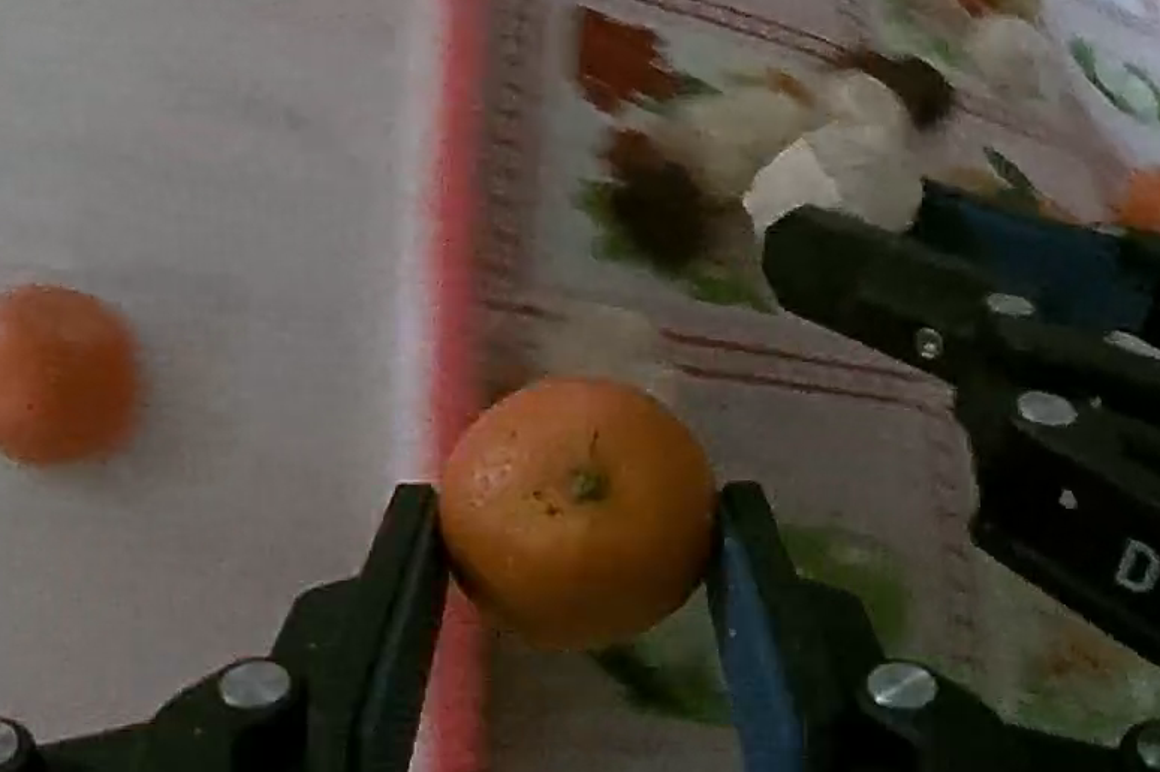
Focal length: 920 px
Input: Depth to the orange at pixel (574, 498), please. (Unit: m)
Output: Roughly 0.101 meters from the viewpoint.
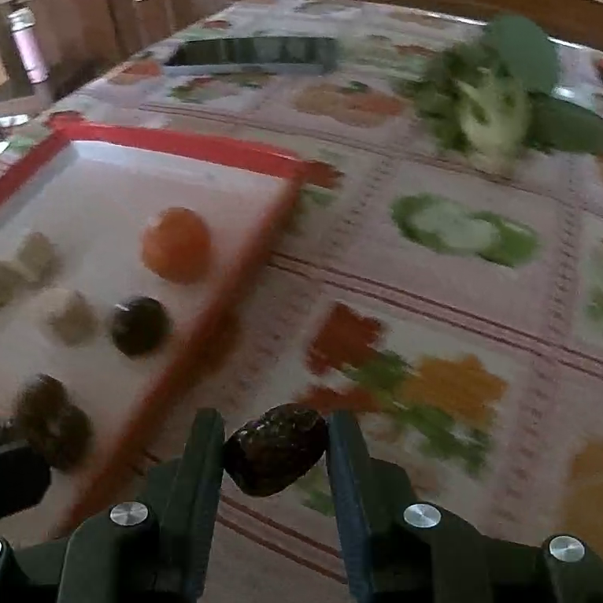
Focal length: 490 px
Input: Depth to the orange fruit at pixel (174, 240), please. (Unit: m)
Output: Roughly 0.223 meters from the viewpoint.
